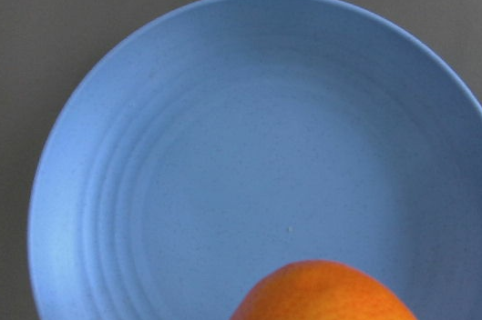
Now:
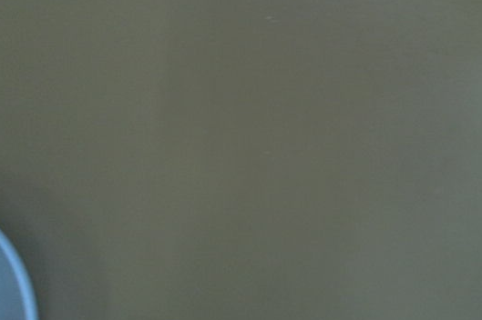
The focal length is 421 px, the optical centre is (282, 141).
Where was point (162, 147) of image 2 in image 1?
out of view
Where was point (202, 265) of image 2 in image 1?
out of view
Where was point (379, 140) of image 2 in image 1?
out of view
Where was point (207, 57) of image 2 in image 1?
out of view
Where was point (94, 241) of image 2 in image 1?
out of view
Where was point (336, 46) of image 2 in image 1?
out of view
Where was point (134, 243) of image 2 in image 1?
out of view
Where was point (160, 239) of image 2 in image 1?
out of view
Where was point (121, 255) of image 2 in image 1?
out of view
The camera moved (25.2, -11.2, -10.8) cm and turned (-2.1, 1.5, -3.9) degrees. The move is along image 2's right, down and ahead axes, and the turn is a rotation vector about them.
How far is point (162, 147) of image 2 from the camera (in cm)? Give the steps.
Match in image 1: out of view, so can't triangulate
Estimated depth: about 31.7 cm
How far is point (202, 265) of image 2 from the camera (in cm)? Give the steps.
Match in image 1: out of view, so can't triangulate
Estimated depth: about 31.0 cm
